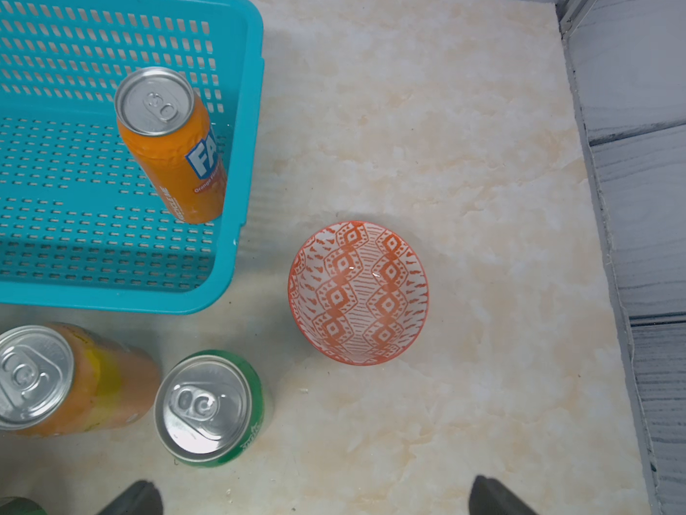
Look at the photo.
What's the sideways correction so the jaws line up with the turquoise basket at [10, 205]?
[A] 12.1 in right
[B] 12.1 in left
B
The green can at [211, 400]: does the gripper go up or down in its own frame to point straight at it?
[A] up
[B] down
B
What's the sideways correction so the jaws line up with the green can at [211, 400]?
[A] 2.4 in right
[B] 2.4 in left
B
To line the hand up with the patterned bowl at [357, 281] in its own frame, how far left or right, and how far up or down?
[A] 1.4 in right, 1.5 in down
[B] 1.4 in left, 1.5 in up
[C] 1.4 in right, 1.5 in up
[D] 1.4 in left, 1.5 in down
A
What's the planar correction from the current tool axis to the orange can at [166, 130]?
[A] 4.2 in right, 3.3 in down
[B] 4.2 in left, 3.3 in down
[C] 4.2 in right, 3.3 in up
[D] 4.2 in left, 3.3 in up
D
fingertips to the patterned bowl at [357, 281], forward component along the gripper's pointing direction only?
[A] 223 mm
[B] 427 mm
A
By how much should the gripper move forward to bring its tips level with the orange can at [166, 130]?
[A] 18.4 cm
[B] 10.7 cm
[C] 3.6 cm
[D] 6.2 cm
A
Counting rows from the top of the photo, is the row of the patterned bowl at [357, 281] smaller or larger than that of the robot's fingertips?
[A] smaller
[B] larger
A
